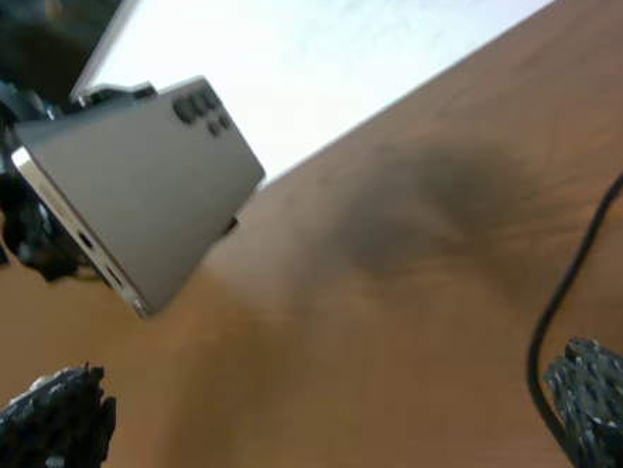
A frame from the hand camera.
The real-world distance between the spot at pixel 314,119 and the spot at pixel 578,414 is approximately 669 mm.
The real-world distance between the spot at pixel 102,313 and the spot at pixel 236,424 is approximately 684 mm.
The real-world distance between the spot at pixel 318,405 and the spot at pixel 235,33 is approximately 521 mm.
The spot at pixel 314,119 appears at a camera distance of 718 mm.
Looking through the camera, the spot at pixel 102,313 is about 1000 mm away.
The depth of the spot at pixel 235,33 is 649 mm.
